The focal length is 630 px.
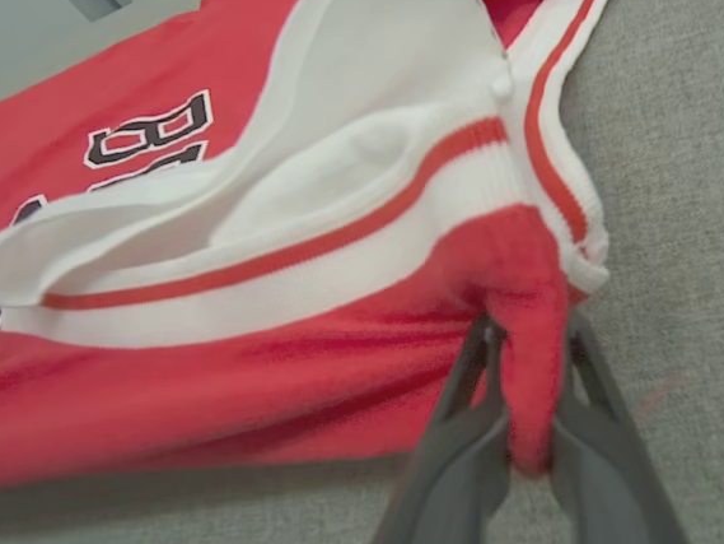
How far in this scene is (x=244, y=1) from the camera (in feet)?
0.896

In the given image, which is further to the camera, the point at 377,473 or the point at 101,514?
the point at 101,514

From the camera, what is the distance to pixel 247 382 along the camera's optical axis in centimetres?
13.3

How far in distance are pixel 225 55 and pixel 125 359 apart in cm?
14.4

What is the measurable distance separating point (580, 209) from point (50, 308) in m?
0.121

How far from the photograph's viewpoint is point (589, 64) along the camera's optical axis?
0.164 metres

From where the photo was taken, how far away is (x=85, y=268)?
151 mm

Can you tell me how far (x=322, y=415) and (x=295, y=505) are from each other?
27 mm

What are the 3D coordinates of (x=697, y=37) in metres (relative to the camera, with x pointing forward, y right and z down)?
(0.150, 0.087, -0.062)

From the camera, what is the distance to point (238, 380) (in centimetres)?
13.4

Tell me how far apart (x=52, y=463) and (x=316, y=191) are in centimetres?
8.9

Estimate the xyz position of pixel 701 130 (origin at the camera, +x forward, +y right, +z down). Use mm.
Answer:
(135, 79, -34)

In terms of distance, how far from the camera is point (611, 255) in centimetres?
13.2

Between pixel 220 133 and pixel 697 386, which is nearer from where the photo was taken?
pixel 697 386

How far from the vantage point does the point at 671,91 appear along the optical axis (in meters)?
0.145

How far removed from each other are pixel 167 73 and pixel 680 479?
9.60 inches

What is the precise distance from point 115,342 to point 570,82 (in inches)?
5.09

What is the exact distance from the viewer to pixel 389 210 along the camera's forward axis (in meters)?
0.119

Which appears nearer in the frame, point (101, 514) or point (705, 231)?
point (705, 231)

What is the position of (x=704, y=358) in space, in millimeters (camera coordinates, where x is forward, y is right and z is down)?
(110, 65, 17)

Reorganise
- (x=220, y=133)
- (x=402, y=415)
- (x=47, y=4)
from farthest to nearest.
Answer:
(x=47, y=4) > (x=220, y=133) > (x=402, y=415)

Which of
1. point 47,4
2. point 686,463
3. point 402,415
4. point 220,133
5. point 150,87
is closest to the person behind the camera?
point 686,463

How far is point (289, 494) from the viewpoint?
15.1 centimetres
